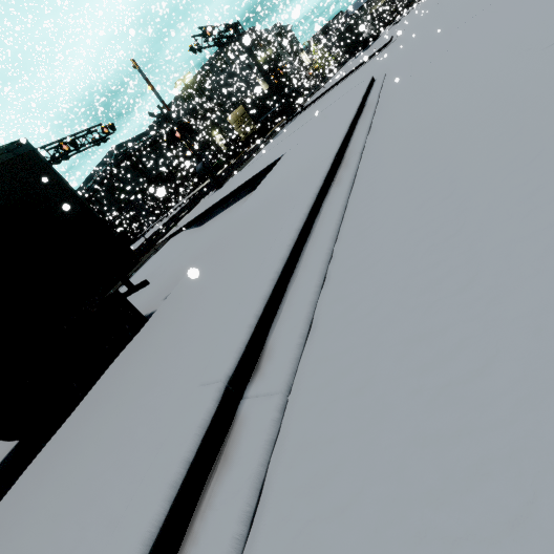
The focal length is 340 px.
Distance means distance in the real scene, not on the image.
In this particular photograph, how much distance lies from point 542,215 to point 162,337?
3858 millimetres

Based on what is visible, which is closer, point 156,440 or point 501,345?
point 501,345

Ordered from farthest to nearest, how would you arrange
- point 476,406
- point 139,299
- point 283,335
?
point 139,299 → point 283,335 → point 476,406

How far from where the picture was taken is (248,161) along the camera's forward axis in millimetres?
24405

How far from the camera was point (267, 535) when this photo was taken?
165cm

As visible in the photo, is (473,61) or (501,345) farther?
(473,61)

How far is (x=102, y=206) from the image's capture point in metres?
50.0

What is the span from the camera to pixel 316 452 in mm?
1856

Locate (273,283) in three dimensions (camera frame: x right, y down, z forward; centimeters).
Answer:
(-5, 6, 330)

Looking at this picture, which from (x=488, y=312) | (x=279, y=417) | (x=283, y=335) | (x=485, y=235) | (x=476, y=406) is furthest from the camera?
(x=283, y=335)

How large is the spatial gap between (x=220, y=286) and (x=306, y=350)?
1.96 m

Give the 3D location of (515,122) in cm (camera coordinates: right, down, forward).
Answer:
(231, -151, 341)

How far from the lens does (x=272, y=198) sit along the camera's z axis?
670 cm

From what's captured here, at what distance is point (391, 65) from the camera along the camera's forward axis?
1419 cm

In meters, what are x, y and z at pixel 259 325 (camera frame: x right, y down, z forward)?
(-0.16, 0.43, 2.94)

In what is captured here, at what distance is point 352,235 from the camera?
3706 mm

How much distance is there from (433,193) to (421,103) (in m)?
4.02

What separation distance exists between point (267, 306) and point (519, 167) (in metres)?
2.34

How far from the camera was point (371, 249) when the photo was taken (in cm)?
322

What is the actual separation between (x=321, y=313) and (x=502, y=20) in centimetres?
872

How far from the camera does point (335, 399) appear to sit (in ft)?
6.75

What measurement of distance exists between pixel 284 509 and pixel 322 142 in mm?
7965

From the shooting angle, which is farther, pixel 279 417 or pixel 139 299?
pixel 139 299
